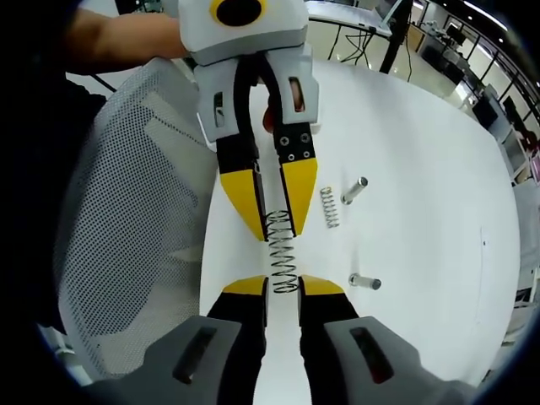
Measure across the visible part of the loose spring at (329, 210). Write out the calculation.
Physical size ~ 5.4 cm
Endpoints: (325, 187), (333, 227)
Size in the image = sqrt((333 - 325)**2 + (227 - 187)**2) = 41 px
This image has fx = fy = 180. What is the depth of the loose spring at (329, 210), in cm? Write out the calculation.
Depth = focal length * physical size / size in the image = 180 * 5.4 / 41 = 23.7 cm
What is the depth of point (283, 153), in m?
0.11
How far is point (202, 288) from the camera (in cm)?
19.5
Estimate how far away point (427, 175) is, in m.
0.24
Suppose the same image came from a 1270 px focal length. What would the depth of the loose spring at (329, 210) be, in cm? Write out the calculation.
Depth = focal length * physical size / size in the image = 1270 * 5.4 / 41 = 167.3 cm
